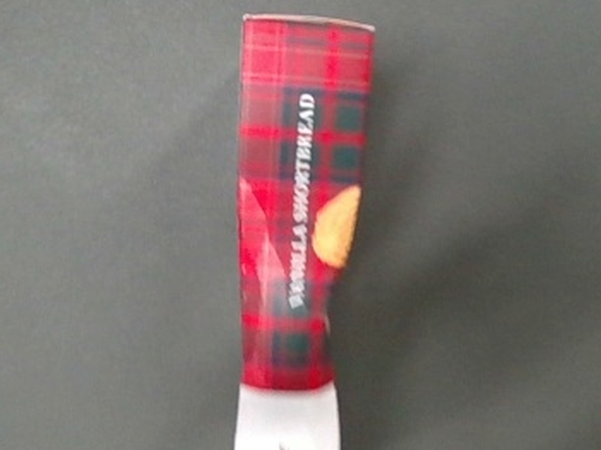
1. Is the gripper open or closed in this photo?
This cannot be determined, as no gripper jaws are clearly identifiable in view.
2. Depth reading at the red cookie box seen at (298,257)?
~217 mm.
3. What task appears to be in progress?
Unclear; possibly handling a food package
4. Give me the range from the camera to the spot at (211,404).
~331 mm.
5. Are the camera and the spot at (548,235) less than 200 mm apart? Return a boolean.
False
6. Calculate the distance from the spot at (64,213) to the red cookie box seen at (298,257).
~146 mm.
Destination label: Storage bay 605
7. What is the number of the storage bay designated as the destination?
The designated destination is storage bay 605.
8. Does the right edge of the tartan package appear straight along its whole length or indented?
Indented in the lower part
